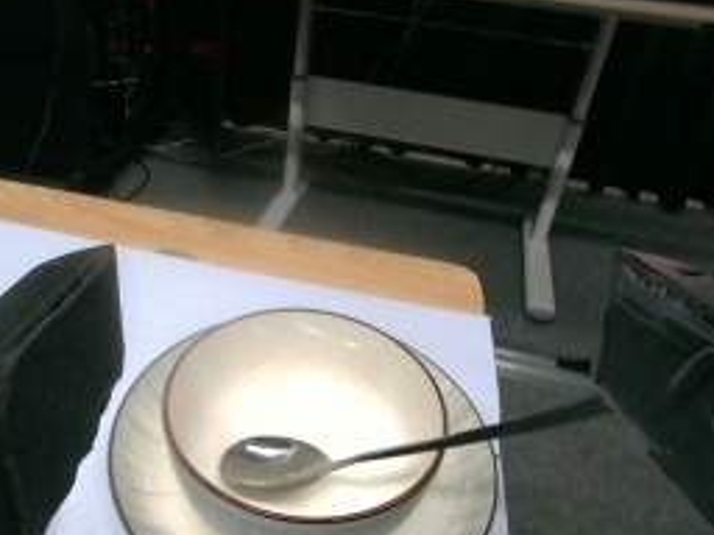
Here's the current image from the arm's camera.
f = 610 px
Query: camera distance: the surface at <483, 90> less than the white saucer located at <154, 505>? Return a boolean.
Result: false
